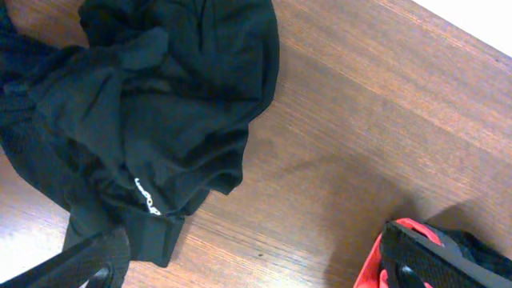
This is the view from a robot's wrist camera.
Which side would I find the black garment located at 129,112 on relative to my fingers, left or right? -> left
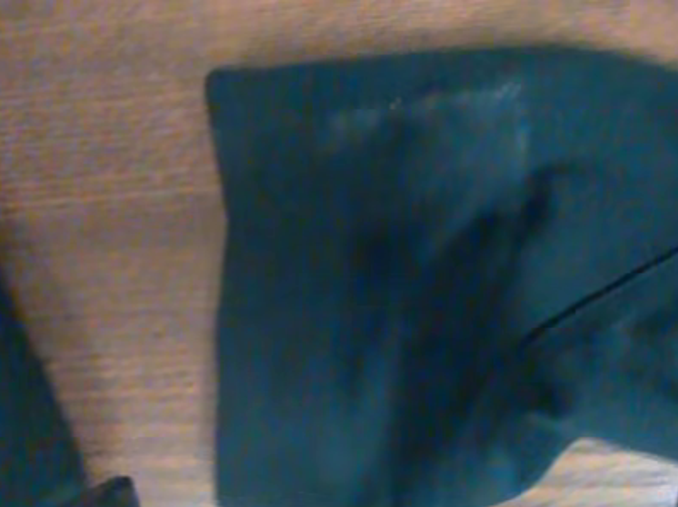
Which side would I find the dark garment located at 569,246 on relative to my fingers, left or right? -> right
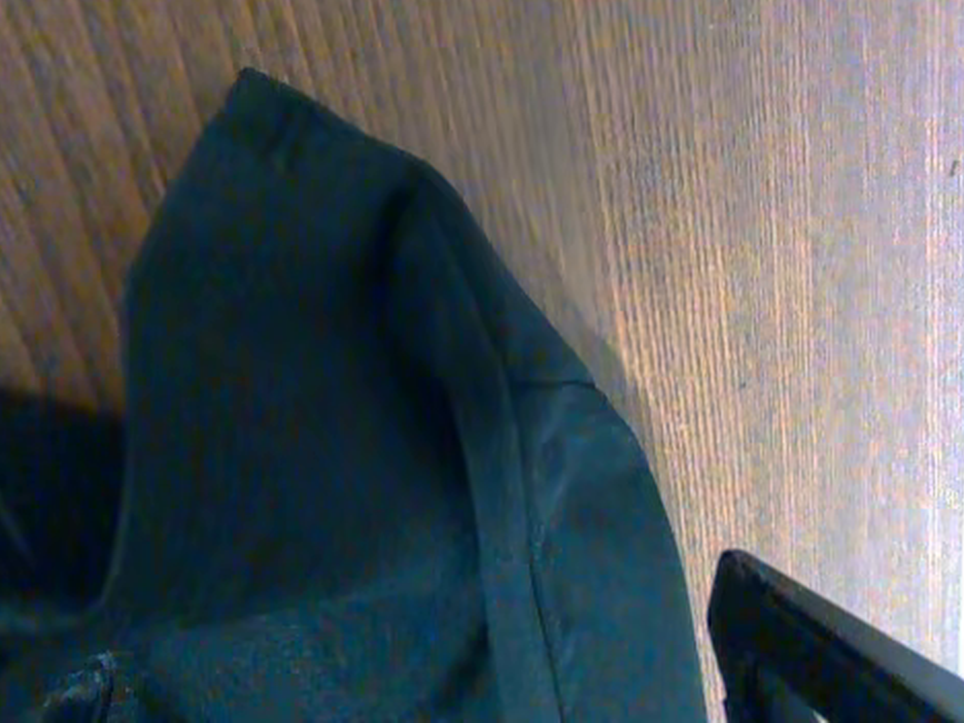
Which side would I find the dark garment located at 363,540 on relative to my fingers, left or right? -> left
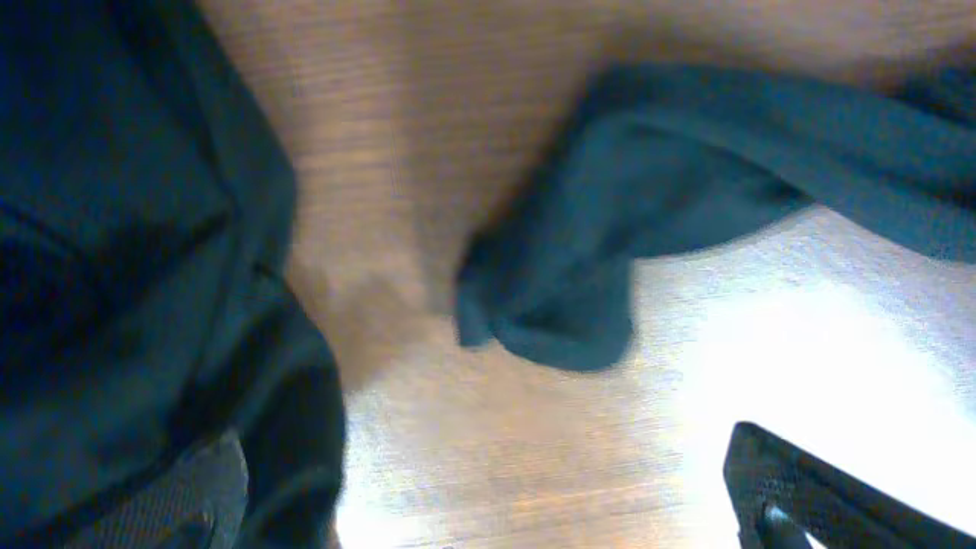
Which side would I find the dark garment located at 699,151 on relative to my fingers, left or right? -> right
